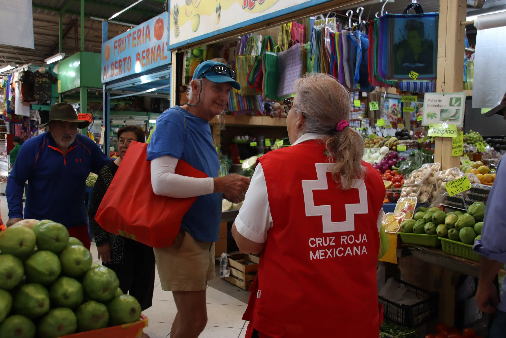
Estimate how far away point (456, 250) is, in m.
2.100
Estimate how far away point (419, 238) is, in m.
2.287
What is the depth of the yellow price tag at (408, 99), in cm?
396.7
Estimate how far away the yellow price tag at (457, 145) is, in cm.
272.1
